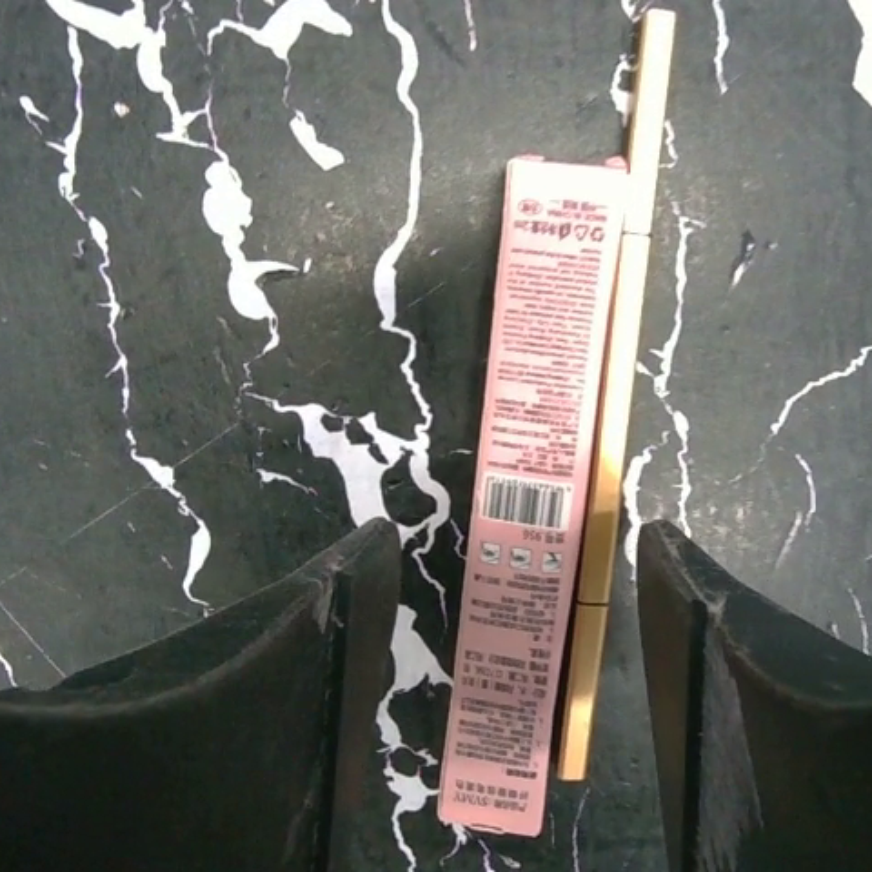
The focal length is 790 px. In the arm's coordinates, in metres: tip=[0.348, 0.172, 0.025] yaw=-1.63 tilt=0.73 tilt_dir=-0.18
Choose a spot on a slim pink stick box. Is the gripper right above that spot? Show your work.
Slim pink stick box: pixel (538, 491)
Going straight down, the gripper lands at: (514, 537)
Error right in the image ≈ 0.004 m
Error up in the image ≈ 0.009 m
Image right, in the arm's axes = (cos(yaw), sin(yaw)) = (cos(-1.63), sin(-1.63)) = (-0.059, -0.998)
Image up, in the arm's axes = (-sin(yaw), cos(yaw)) = (0.998, -0.059)
Move = error right · image right + error up · image up = 0.004 · (-0.059, -0.998) + 0.009 · (0.998, -0.059) = (0.009, -0.005) m
Goal = tip + move = (0.348, 0.172) + (0.009, -0.005) = (0.357, 0.167) m
Length of the move = √(0.009² + (-0.005)²) = 0.010 m
Lined up (within 0.02 m)? 0.010 < 0.02, so yes
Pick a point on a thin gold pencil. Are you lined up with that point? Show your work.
Thin gold pencil: pixel (618, 362)
Going straight down, the gripper lands at: (514, 537)
Error right in the image ≈ 0.021 m
Error up in the image ≈ 0.032 m
Image right, in the arm's axes = (cos(yaw), sin(yaw)) = (cos(-1.63), sin(-1.63)) = (-0.059, -0.998)
Image up, in the arm's axes = (-sin(yaw), cos(yaw)) = (0.998, -0.059)
Move = error right · image right + error up · image up = 0.021 · (-0.059, -0.998) + 0.032 · (0.998, -0.059) = (0.031, -0.023) m
Goal = tip + move = (0.348, 0.172) + (0.031, -0.023) = (0.379, 0.149) m
Length of the move = √(0.031² + (-0.023)²) = 0.039 m
Lined up (within 0.02 m)? 0.039 ≥ 0.02, so no
